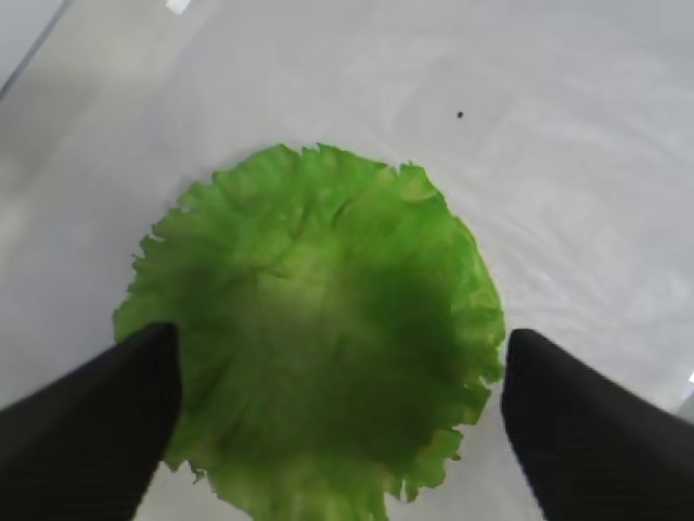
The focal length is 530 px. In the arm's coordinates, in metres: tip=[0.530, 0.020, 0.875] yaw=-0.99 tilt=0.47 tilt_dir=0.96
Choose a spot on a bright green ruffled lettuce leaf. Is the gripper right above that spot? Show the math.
Bright green ruffled lettuce leaf: at (313, 337)
Going straight down, the gripper lands at: (372, 333)
Gap right in the image ≈ -0.018 m
Gap up in the image ≈ -0.002 m
Image right, in the arm's axes = (cos(yaw), sin(yaw)) = (cos(-0.99), sin(-0.99)) = (0.549, -0.836)
Image up, in the arm's axes = (-sin(yaw), cos(yaw)) = (0.836, 0.549)
Move = gap right · image right + gap up · image up = -0.018 · (0.549, -0.836) + (-0.002) · (0.836, 0.549) = (-0.012, 0.014) m
New position = tip + move = (0.530, 0.020) + (-0.012, 0.014) = (0.518, 0.034) m
Length of the move = √((-0.012)² + 0.014²) = 0.018 m
Lined up (within 0.02 m)? 0.018 < 0.02, so yes
